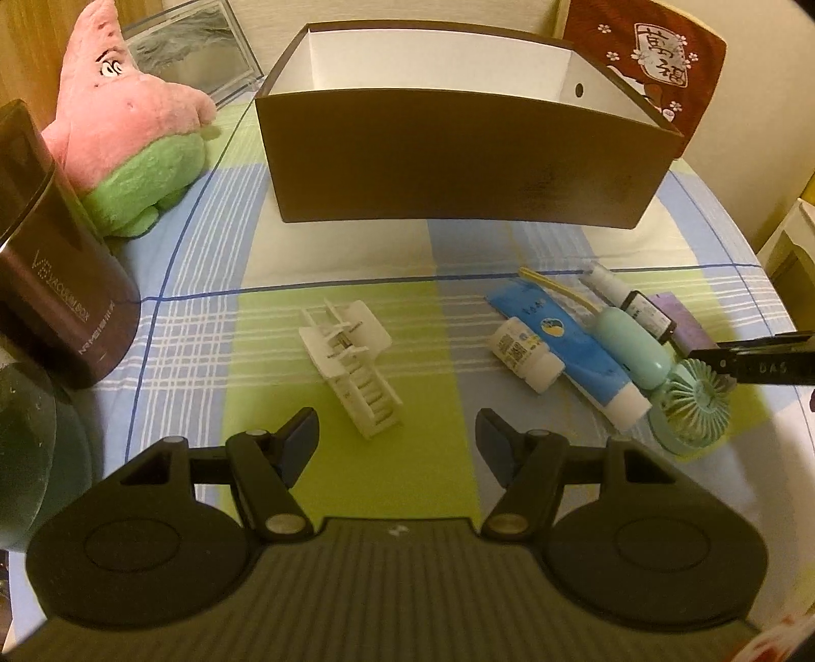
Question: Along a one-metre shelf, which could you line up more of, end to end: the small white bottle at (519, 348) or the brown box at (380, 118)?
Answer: the small white bottle

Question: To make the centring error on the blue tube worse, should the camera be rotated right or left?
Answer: left

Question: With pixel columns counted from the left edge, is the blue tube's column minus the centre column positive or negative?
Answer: positive

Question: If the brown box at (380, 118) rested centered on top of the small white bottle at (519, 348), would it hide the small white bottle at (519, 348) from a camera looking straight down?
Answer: yes

